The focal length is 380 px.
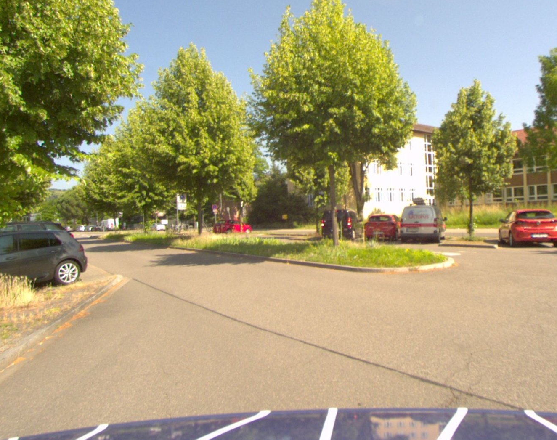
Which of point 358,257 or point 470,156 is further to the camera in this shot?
point 470,156

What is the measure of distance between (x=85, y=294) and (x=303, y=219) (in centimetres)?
3323

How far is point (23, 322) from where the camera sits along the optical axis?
22.3 feet

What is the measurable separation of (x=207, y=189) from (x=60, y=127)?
1370 cm

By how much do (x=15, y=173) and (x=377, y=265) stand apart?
7.26 m

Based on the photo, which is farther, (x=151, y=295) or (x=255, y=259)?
(x=255, y=259)

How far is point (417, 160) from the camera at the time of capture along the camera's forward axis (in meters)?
51.3

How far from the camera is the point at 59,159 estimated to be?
7723 mm

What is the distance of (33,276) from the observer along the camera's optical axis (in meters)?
9.78

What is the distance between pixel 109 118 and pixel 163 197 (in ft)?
77.3

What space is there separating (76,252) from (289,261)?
5536 millimetres

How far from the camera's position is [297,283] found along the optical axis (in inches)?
345

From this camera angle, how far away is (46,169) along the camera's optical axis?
745 centimetres

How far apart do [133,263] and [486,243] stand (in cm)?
1437

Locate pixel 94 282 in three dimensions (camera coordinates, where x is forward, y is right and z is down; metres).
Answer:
(11.49, -4.96, 1.73)

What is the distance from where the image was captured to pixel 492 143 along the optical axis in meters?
14.3

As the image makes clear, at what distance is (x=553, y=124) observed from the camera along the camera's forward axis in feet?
87.9

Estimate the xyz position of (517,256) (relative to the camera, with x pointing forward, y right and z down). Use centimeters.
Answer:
(1108, 757, 115)

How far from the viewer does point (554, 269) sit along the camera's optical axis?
327 inches

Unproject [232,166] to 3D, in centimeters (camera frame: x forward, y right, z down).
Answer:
(1902, -203, -258)

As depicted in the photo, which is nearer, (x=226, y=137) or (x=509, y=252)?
(x=509, y=252)

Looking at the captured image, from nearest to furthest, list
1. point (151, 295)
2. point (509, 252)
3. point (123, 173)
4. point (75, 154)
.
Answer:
1. point (75, 154)
2. point (151, 295)
3. point (509, 252)
4. point (123, 173)

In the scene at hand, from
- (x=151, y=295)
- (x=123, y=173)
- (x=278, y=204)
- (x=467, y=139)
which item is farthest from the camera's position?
(x=278, y=204)
